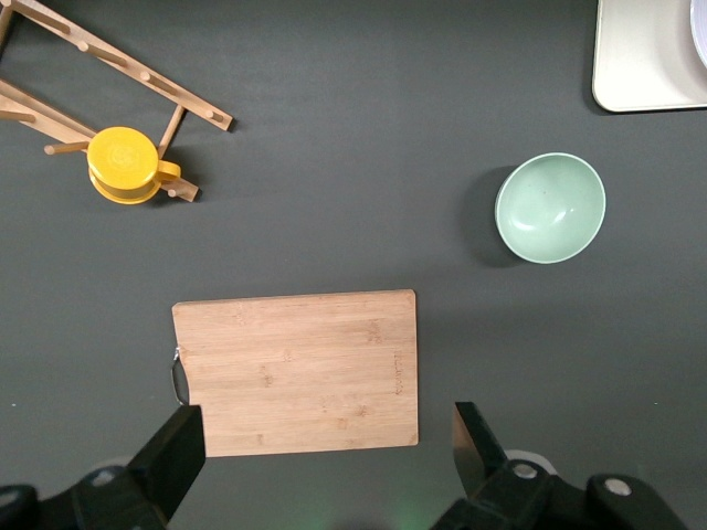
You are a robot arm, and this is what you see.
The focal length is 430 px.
distance camera the wooden cutting board
(in metres) Answer in a sentence. Answer: I'd estimate 0.604 m.
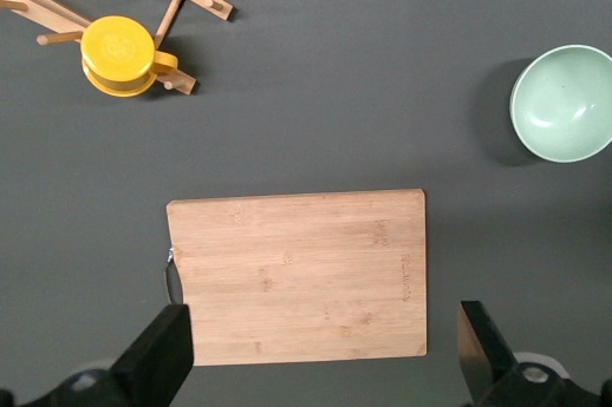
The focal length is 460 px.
distance camera the wooden cutting board
(in metres) Answer in a sentence. Answer: I'd estimate 0.607 m.
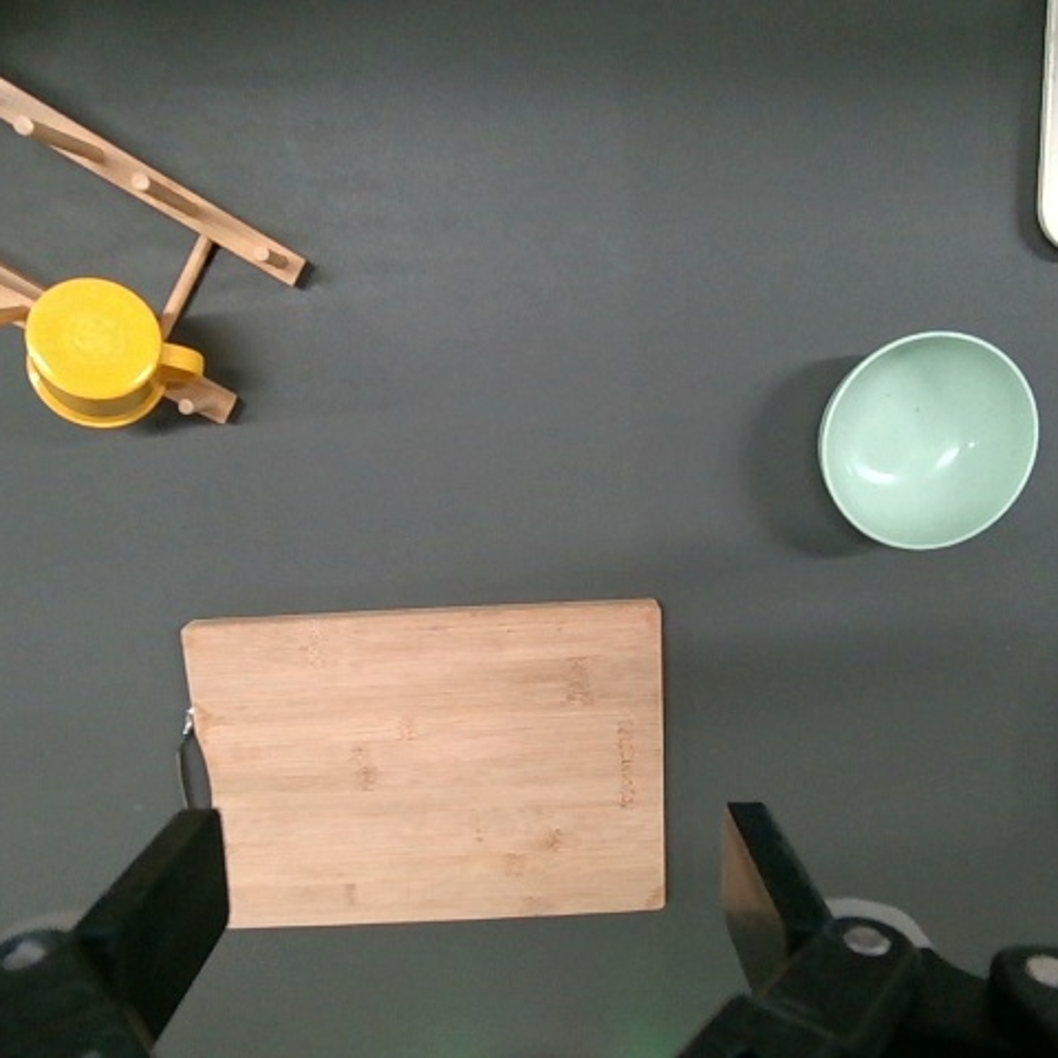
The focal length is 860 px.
distance camera the wooden cutting board
(in metres) Answer in a sentence. Answer: I'd estimate 0.609 m.
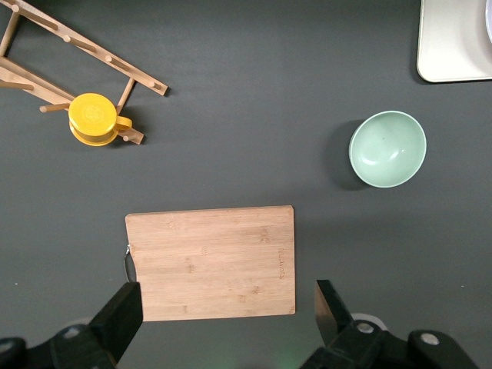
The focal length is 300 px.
distance camera the wooden cutting board
(in metres) Answer in a sentence. Answer: I'd estimate 0.606 m.
